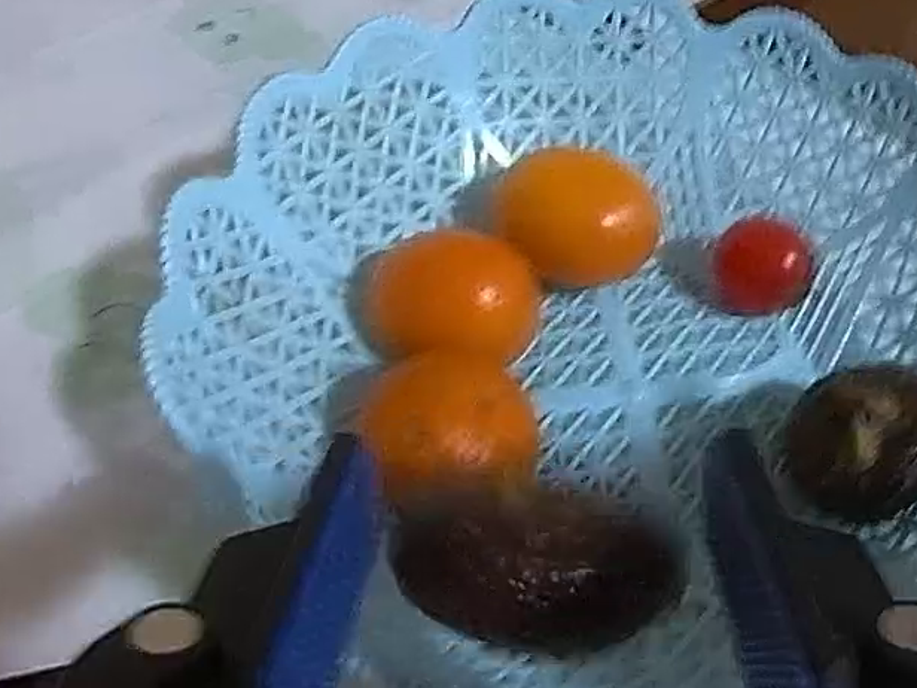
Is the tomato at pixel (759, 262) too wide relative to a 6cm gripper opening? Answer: no
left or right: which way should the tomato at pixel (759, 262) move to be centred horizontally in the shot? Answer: left
